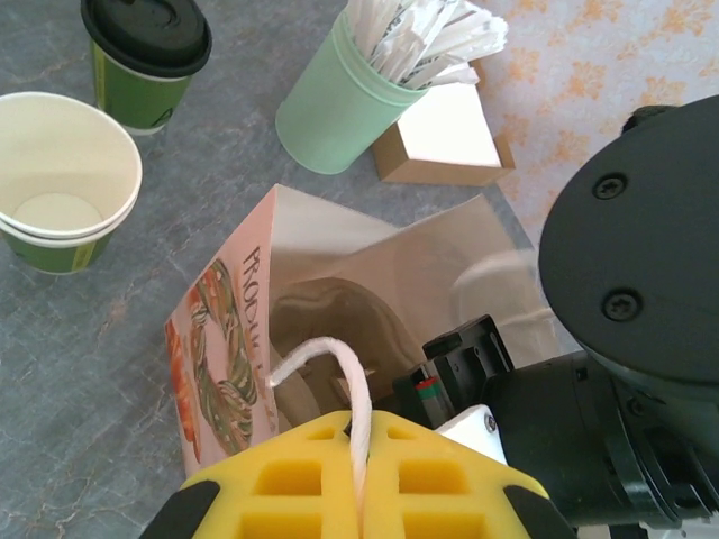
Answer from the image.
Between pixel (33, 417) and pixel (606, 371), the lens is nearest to pixel (606, 371).
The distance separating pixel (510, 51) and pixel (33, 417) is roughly 72.7 cm.
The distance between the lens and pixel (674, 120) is 8.8 cm.
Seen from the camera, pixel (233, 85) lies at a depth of 48.6 cm.
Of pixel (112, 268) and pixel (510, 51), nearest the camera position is pixel (112, 268).
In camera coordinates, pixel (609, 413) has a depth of 13.4 cm.
